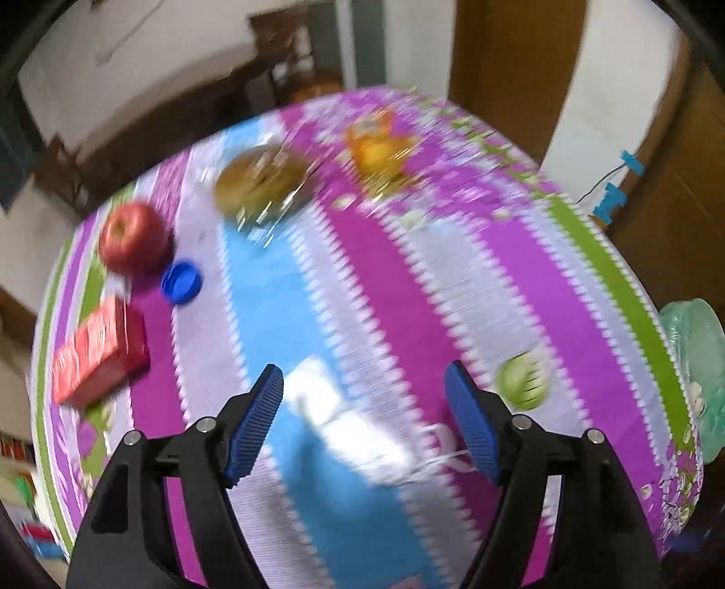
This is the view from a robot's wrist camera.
From the viewpoint of this photo, the surface at 254,130 is 32.8 cm away.
Measured from the camera, the farther of the surface at 177,340 and the surface at 552,371 is the surface at 177,340.
The distance separating the surface at 567,185 and the surface at 575,141 is roughly 26.3 cm.
The surface at 567,185 appears at a camera distance of 109.7 cm.
Measured from the camera, the closer of the surface at 575,141 and the surface at 538,267 is the surface at 538,267.
